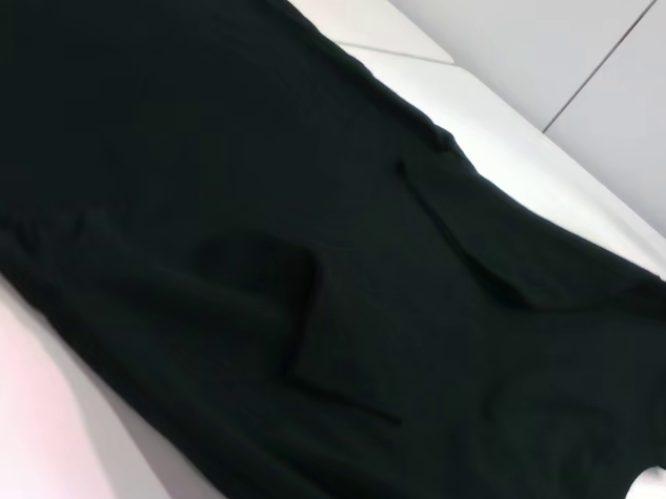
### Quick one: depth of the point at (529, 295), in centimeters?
Around 47.6 cm.

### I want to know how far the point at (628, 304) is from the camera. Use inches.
Around 21.8 in.

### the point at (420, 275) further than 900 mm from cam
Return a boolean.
False

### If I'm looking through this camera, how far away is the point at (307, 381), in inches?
Around 11.9 in.

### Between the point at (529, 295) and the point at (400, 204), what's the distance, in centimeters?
Around 11.8 cm.

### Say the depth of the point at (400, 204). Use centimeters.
Around 49.6 cm.

